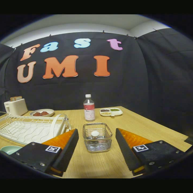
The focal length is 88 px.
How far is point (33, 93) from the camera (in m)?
0.721
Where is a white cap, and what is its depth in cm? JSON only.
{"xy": [88, 96], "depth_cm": 46.6}
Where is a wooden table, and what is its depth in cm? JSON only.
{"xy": [108, 163], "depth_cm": 17.3}
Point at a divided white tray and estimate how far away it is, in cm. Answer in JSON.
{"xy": [111, 111], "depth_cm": 61.2}
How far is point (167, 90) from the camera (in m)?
0.637
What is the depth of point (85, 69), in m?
0.748
